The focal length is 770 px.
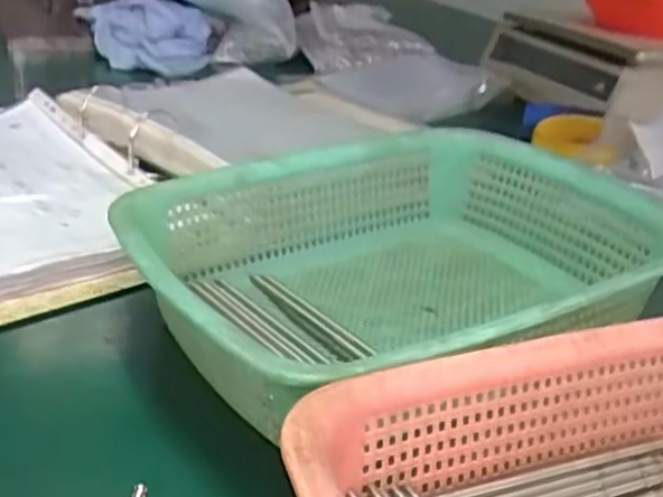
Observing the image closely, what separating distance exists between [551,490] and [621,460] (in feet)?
0.139

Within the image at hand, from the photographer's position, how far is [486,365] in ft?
1.082

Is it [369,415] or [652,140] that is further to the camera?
[652,140]

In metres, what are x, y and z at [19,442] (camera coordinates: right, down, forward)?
(-0.150, 0.094, 0.361)

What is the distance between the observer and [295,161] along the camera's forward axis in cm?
50.6

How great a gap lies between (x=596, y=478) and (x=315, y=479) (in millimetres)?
157

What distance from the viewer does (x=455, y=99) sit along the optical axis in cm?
92.2

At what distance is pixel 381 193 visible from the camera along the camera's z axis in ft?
1.807

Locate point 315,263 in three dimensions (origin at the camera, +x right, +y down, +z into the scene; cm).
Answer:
(-1.1, 1.0, 53.2)

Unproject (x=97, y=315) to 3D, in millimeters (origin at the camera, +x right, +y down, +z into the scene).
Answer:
(-144, 41, 466)

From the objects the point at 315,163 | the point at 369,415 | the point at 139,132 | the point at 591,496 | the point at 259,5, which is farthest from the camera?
the point at 259,5

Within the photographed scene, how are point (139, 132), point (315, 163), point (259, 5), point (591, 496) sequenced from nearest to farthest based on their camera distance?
point (591, 496), point (315, 163), point (139, 132), point (259, 5)

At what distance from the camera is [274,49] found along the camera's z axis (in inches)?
41.92

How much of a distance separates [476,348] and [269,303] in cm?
18.3

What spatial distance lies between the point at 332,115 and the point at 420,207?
316 millimetres

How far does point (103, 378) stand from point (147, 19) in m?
0.699

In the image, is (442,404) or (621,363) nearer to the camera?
(442,404)

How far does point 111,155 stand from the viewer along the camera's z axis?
630mm

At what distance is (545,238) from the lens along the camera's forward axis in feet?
1.771

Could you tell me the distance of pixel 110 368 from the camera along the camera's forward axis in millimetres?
419

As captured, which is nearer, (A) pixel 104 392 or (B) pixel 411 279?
(A) pixel 104 392

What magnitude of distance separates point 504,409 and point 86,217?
340mm

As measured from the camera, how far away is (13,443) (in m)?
0.360
